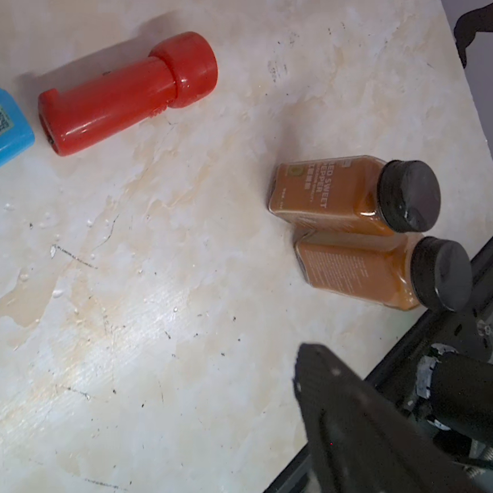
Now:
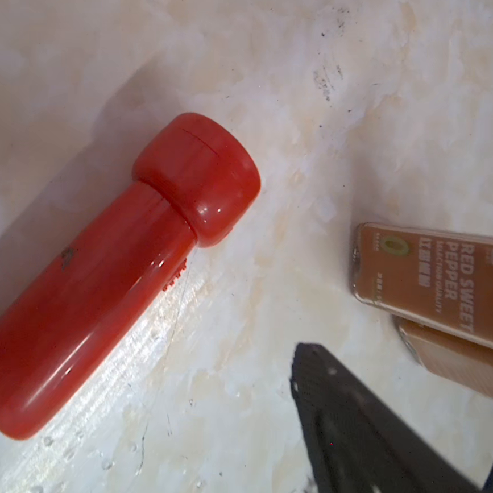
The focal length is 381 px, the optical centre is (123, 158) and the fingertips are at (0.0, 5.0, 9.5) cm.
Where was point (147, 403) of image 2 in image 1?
[121, 201]
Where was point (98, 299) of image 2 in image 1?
[117, 96]
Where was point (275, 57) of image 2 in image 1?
[246, 42]
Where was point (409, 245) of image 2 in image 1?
[303, 168]
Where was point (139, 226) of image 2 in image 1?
[148, 72]
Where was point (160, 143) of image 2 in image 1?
[169, 41]
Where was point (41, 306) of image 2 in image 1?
[86, 89]
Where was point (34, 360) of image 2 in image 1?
[77, 108]
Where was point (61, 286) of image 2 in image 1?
[99, 84]
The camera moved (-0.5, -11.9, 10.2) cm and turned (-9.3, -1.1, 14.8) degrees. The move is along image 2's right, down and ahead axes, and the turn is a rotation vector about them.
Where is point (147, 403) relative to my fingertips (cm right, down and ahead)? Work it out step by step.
Match in image 1: (121, 201)
Lens distortion: small
Corrected for the turn = (121, 201) rotated by (9.3, 1.1, -14.8) degrees = (131, 138)
Disparity in y = 138 − 403 = -265 px
Pixels from centre = 138 − 158 = -20 px
Depth = (focal length × move down − pixels from centre × move ahead) / disparity = (381 × (-11.9) − (-20) × 10.2) / (-265) = (-4533.9 − (-204)) / (-265) = -4329.9 / (-265) = 16.3 cm
Right of the camera ≈ 1.0 cm
Down from the camera ≈ 9.9 cm
From the fingertips = (right, down, depth) − fingertips = (1.0, 9.9, 16.3) − (0.0, 5.0, 9.5) = (1.0, 4.9, 6.8) cm
Between the fingers? no
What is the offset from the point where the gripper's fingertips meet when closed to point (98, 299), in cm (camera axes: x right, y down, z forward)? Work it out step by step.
Match in image 1: (117, 96)
Lens distortion: small
Corrected for the turn = (117, 96) rotated by (9.3, 1.1, -14.8) degrees = (100, 34)
Disparity in y = 34 − 299 = -265 px
Pixels from centre = 34 − 158 = -124 px
Depth = (focal length × move down − pixels from centre × move ahead) / disparity = (381 × (-11.9) − (-124) × 10.2) / (-265) = (-4533.9 − (-1264.8)) / (-265) = -3269.1 / (-265) = 12.3 cm
Right of the camera ≈ -0.8 cm
Down from the camera ≈ 4.3 cm
From the fingertips = (right, down, depth) − fingertips = (-0.8, 4.3, 12.3) − (0.0, 5.0, 9.5) = (-0.8, -0.7, 2.8) cm
Between the fingers? no
